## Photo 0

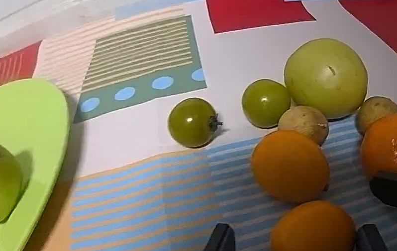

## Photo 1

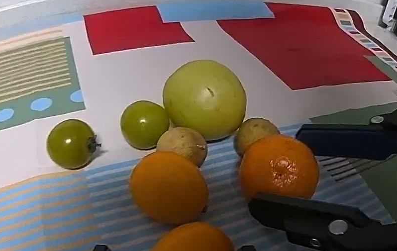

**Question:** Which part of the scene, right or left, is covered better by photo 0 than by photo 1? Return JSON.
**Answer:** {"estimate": "left"}

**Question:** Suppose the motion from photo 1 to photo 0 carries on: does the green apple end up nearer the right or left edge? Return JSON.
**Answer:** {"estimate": "right"}

